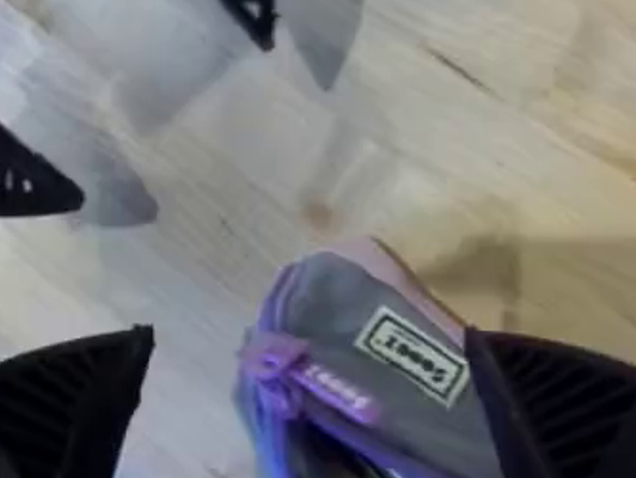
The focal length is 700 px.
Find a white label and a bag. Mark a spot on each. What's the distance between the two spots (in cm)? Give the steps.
White label: at (394, 341), depth ≈ 24.4 cm
Bag: at (356, 394), depth ≈ 22.3 cm
Offset across the image ≈ 2.1 cm
Depth offset = 24.4 − 22.3 = 2.1 cm
Total distance = √(offset across the image² + depth offset²) = √(2.1² + 2.1²) = 3.0 cm
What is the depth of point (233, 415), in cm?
32.3
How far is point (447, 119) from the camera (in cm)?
29.6
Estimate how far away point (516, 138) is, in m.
0.289
